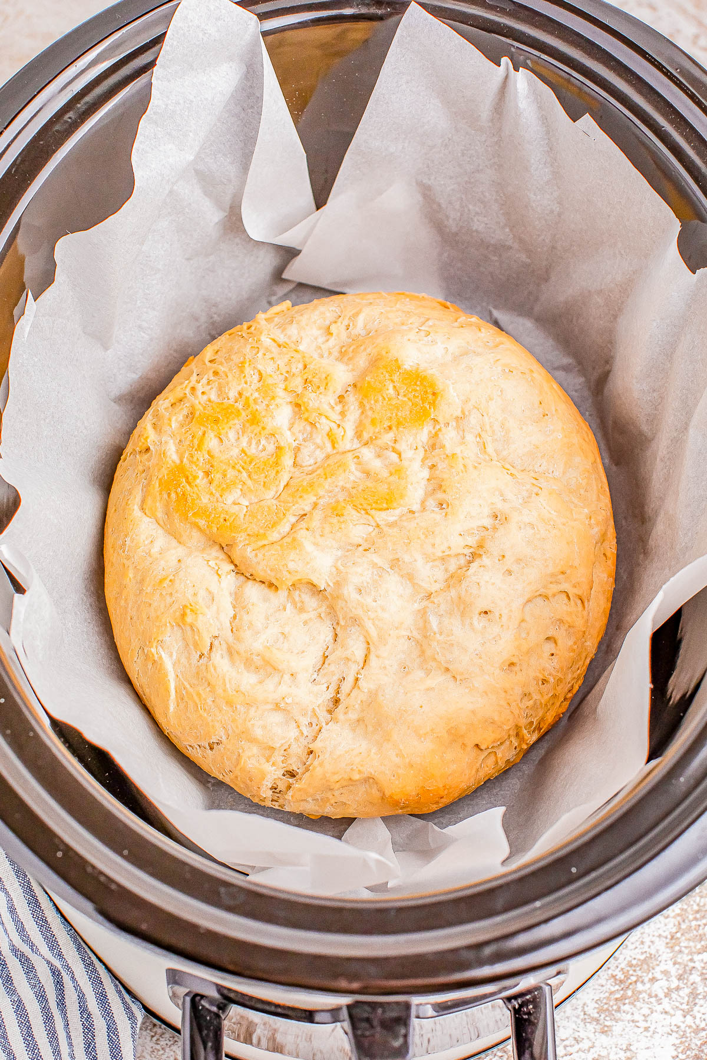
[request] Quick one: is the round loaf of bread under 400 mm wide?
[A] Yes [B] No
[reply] A
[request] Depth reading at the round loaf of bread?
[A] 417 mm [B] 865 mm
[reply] A
